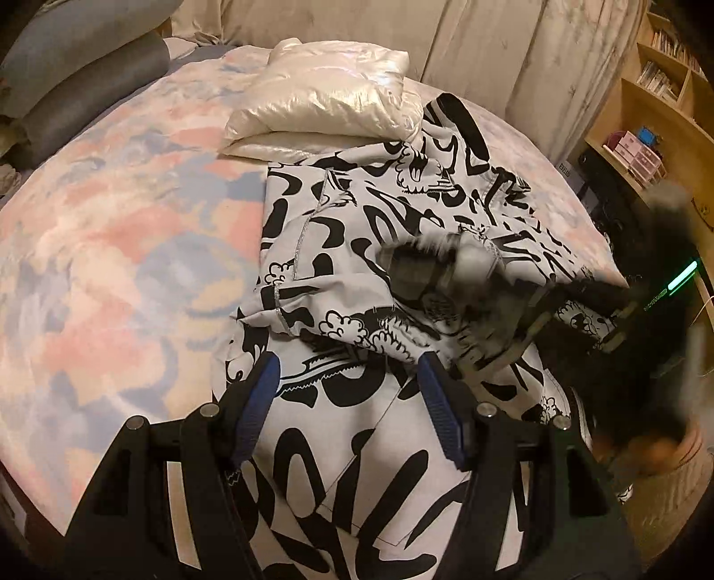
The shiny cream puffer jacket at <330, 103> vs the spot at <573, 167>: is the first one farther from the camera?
no

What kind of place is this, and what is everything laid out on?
It looks like a bedroom, with things laid out on a bed covered in a pastel patterned fabric.

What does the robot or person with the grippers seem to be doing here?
Folding or arranging a garment

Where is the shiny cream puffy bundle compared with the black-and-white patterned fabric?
Next to it, at its far end

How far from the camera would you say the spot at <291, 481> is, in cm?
14.4

